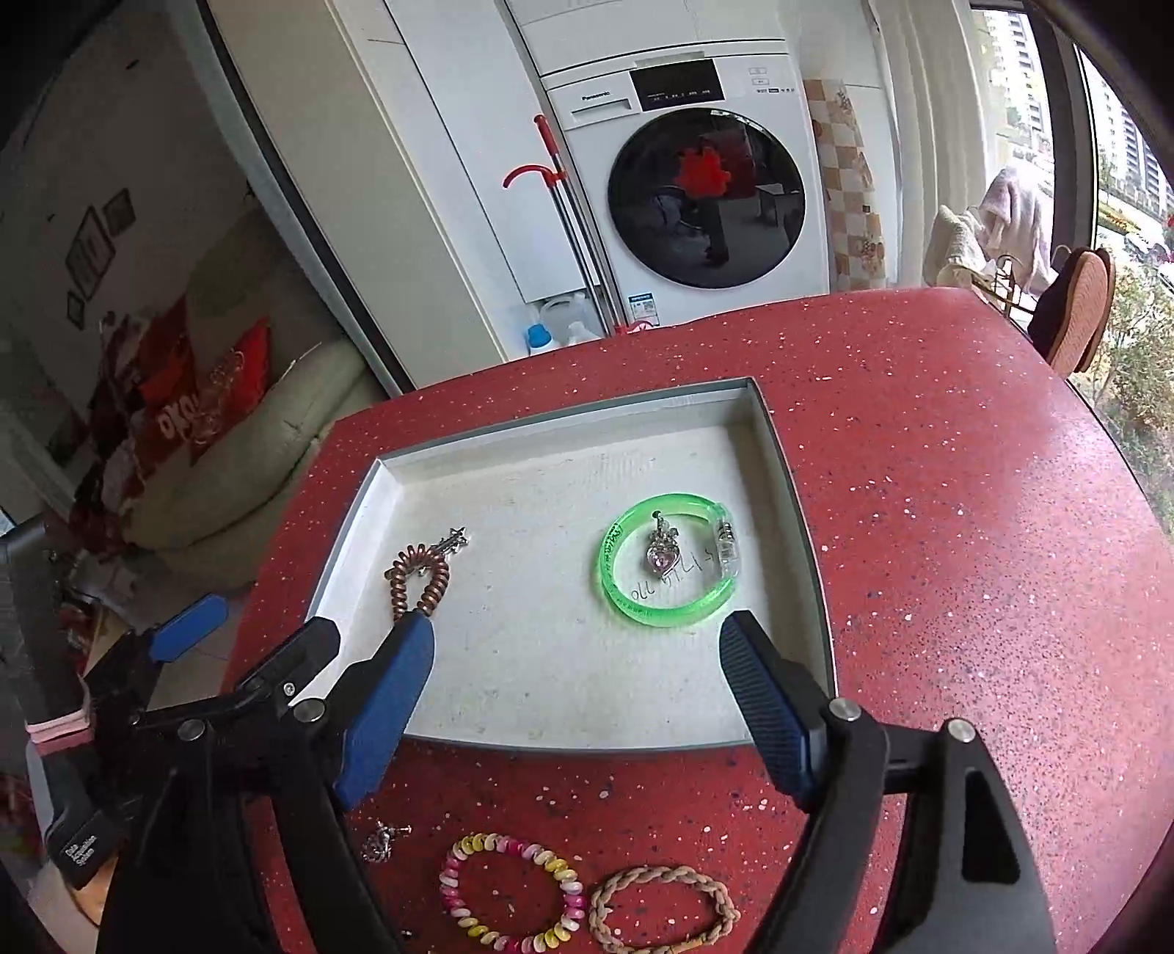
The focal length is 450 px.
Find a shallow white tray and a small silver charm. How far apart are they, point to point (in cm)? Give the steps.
Shallow white tray: pixel (540, 664), depth: about 22.0 cm
Small silver charm: pixel (662, 555), depth: about 23.3 cm
Gap across the image: about 8.4 cm
Depth gap = 23.3 - 22.0 = 1.3 cm
Distance = sqrt(gap across the image^2 + depth gap^2) = sqrt(8.4^2 + 1.3^2) = 8.5 cm
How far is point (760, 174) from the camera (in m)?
0.81
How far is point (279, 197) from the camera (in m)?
0.67
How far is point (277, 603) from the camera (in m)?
0.33
